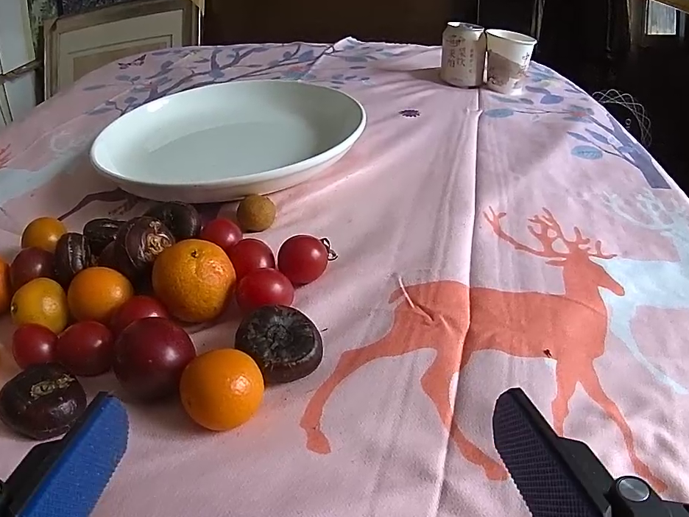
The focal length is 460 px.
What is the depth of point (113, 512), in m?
0.150
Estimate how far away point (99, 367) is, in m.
0.212
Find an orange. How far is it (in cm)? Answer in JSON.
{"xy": [221, 384], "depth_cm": 18.2}
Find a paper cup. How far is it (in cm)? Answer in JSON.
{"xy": [508, 48], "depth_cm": 52.4}
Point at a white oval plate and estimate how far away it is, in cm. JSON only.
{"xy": [234, 138], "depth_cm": 43.9}
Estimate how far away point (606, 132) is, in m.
0.438
